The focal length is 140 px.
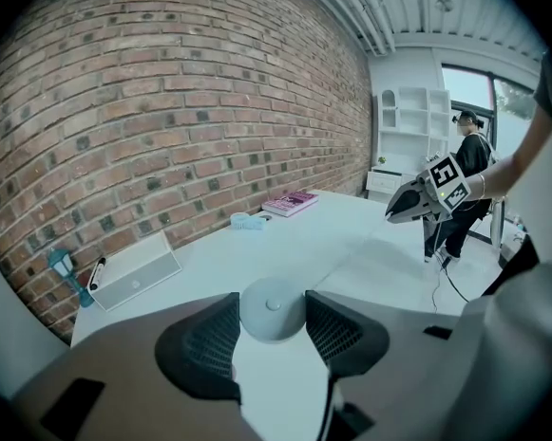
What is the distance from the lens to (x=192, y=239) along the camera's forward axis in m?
0.464

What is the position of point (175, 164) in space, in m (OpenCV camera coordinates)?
(-0.303, -0.172, 0.364)

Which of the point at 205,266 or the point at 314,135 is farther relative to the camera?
the point at 314,135

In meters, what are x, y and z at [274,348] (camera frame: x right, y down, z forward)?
(-0.001, 0.196, 0.174)

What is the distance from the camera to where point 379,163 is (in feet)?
6.191

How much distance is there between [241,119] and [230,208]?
34.9cm

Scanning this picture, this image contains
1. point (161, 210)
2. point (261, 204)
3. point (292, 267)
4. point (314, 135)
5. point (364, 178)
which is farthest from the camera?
point (364, 178)

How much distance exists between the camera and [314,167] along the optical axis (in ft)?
2.944

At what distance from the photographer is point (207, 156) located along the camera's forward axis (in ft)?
1.405

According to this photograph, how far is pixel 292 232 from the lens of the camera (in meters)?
0.465

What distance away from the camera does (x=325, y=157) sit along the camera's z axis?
96.5 cm

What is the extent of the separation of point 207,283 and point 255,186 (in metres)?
0.432

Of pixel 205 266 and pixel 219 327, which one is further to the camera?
pixel 205 266

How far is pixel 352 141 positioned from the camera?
1300mm

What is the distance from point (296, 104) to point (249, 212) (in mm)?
621

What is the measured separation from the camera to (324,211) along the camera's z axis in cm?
59.1

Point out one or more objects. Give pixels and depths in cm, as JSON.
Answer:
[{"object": "round pale-grey tape measure", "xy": [274, 310], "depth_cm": 8.6}]

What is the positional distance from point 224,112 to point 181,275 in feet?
1.760
